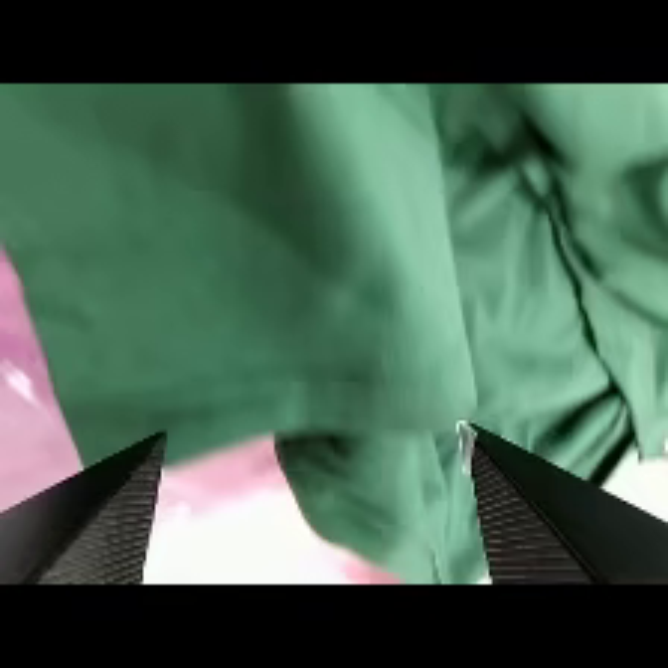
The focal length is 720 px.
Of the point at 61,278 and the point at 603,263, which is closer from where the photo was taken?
the point at 61,278

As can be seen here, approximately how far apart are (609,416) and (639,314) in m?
0.07

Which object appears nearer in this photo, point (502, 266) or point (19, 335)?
point (19, 335)

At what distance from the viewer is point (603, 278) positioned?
374 mm

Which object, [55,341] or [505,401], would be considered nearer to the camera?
[55,341]

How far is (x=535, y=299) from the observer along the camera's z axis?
1.138ft

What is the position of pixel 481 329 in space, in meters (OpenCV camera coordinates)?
(0.078, -0.007, 0.330)

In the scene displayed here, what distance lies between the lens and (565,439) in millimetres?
427

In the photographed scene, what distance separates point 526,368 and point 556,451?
0.08 meters

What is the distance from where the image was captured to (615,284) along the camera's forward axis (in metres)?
0.38

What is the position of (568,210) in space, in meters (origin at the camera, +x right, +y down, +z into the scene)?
(0.118, -0.062, 0.329)

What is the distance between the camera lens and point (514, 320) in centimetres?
34.3

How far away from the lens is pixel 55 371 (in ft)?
0.72

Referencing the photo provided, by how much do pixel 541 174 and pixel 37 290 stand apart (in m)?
0.21

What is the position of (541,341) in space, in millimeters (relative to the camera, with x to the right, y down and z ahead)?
(117, -2, 365)

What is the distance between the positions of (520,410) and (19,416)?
0.833 feet

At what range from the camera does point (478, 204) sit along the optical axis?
29.2cm

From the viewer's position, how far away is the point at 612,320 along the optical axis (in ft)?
1.32

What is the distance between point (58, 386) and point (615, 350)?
0.32 metres

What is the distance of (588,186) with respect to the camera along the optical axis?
316 millimetres
